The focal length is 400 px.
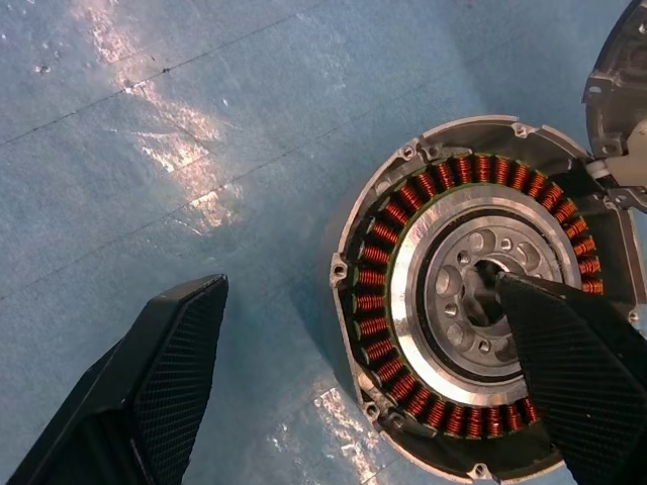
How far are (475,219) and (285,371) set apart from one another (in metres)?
0.069

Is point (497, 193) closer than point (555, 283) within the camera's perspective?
No

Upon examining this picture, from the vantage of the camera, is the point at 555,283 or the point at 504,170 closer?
the point at 555,283

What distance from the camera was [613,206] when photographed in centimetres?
11.0

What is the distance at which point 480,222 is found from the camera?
10.3cm

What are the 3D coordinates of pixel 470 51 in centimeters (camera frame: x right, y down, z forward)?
(5.6, -7.0, 14.7)

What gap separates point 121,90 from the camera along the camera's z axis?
11.4 centimetres

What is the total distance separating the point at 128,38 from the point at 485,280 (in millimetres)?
122

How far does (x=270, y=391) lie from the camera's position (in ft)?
0.385

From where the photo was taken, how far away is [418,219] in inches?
4.00

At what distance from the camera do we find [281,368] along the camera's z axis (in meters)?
0.119

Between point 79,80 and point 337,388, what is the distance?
11.7 centimetres

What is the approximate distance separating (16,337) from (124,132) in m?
0.061

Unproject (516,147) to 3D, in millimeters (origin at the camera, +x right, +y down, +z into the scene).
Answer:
(55, -26, 112)

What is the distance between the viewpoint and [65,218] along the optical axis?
106mm

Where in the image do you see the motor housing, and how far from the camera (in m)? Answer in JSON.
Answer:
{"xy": [485, 302], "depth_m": 0.105}

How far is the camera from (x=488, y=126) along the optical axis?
0.105 metres

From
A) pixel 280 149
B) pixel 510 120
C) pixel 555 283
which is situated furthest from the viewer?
pixel 280 149
